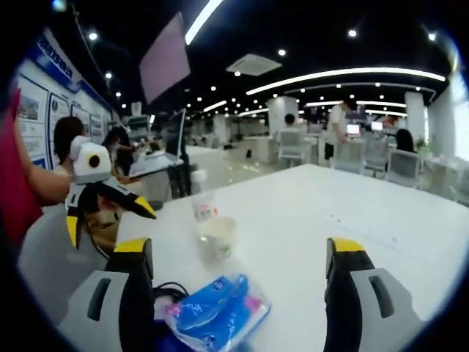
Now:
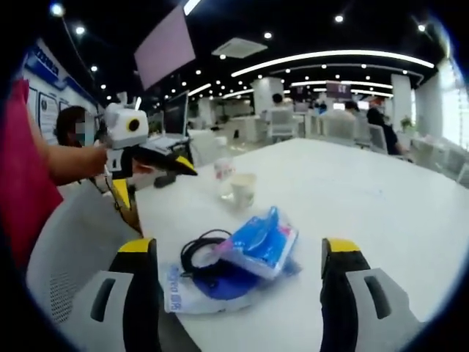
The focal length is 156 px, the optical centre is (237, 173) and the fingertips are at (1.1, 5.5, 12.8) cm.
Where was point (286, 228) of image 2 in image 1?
[258, 299]
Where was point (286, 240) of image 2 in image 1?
[250, 317]
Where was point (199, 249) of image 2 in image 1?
[158, 298]
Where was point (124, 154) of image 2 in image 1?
[85, 190]
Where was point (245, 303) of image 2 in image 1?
out of view
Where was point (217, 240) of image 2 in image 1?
[176, 294]
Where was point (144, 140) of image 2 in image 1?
[107, 176]
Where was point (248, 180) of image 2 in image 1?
[225, 229]
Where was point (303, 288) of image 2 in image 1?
out of view
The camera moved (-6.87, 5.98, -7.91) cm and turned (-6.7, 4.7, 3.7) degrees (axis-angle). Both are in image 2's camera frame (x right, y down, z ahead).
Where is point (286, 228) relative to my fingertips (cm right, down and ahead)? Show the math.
Match in image 1: (258, 299)
Lens distortion: too large to triangulate
Estimated depth ≈ 26.2 cm
Right of the camera ≈ 9.0 cm
Down from the camera ≈ 10.1 cm
Offset = (right, down, depth) - fingertips = (9.0, 10.1, 26.2) - (1.1, 5.5, 12.8) = (7.9, 4.6, 13.4) cm
Would the fingertips close on that exact spot? no
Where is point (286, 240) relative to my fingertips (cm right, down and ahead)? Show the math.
Match in image 1: (250, 317)
Lens distortion: too large to triangulate
Estimated depth ≈ 22.7 cm
Right of the camera ≈ 7.8 cm
Down from the camera ≈ 11.0 cm
Offset = (right, down, depth) - fingertips = (7.8, 11.0, 22.7) - (1.1, 5.5, 12.8) = (6.7, 5.5, 9.9) cm
Would the fingertips close on that exact spot? no
